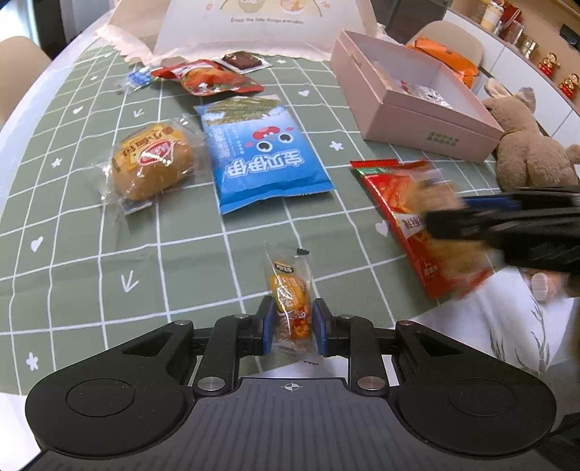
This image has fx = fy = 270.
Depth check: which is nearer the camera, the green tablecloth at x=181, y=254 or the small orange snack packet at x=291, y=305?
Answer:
small orange snack packet
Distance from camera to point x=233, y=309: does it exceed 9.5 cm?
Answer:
yes
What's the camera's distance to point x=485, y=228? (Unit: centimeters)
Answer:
10.1
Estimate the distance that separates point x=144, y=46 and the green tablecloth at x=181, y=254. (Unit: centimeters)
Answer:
40.4
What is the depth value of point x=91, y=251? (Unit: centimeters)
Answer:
16.4
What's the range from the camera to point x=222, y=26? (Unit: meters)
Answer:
0.317
